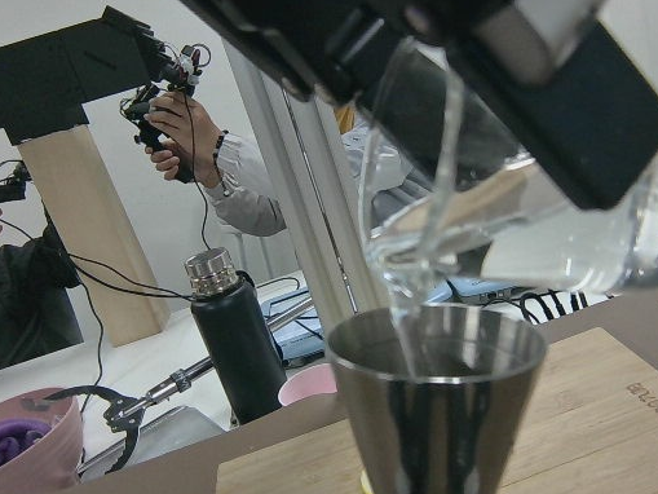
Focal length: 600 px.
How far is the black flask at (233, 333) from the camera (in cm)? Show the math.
Physical size ~ 6.6 cm
Opposite edges: (206, 345), (264, 321)
Size in pixels = sqrt((264 - 206)**2 + (345 - 321)**2) = 63 px
Distance = focal length * physical size / size in pixels = 600 * 6.6 / 63 = 62.9 cm
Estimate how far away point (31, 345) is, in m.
1.340
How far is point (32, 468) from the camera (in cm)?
63.3
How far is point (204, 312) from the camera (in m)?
0.641
